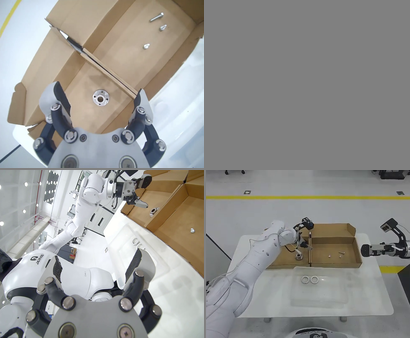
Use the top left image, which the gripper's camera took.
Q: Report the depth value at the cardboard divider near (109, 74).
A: 0.188 metres
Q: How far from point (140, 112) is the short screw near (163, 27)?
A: 0.276 metres
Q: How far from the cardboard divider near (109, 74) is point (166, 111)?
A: 0.241 metres
